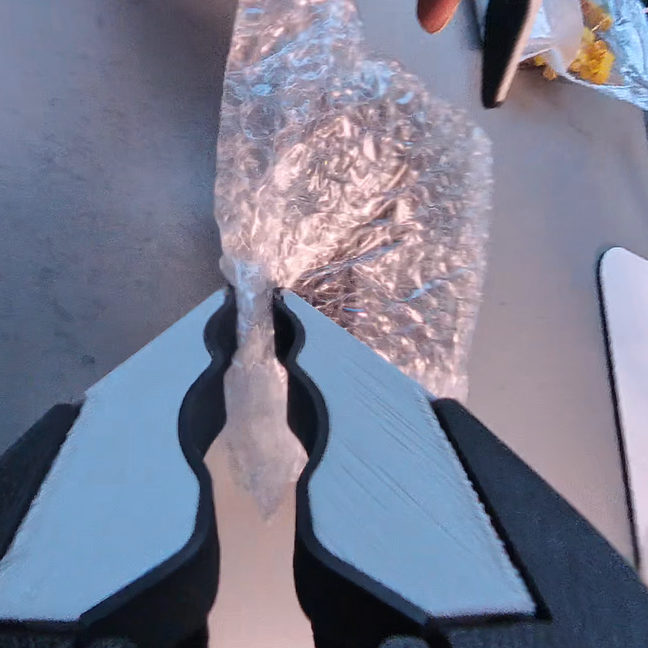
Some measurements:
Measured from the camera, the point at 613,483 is 0.305 m away.
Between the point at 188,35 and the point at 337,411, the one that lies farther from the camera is the point at 188,35.
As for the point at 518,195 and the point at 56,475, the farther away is the point at 518,195.
